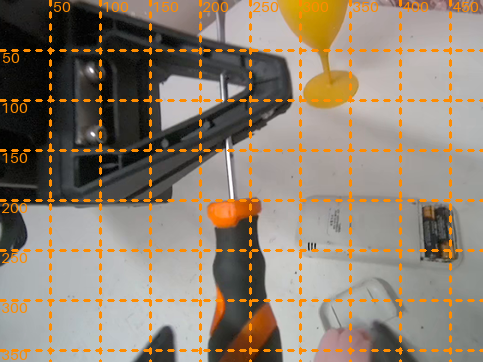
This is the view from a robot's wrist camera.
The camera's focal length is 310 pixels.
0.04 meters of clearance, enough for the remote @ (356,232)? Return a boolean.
false
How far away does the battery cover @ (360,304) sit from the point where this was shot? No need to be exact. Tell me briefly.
The depth of the battery cover @ (360,304) is 0.25 meters.
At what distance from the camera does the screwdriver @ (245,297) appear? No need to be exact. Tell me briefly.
Seen from the camera, the screwdriver @ (245,297) lies at a depth of 0.10 meters.
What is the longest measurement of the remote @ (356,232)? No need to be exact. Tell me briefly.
In real life, the remote @ (356,232) is about 0.13 meters long.
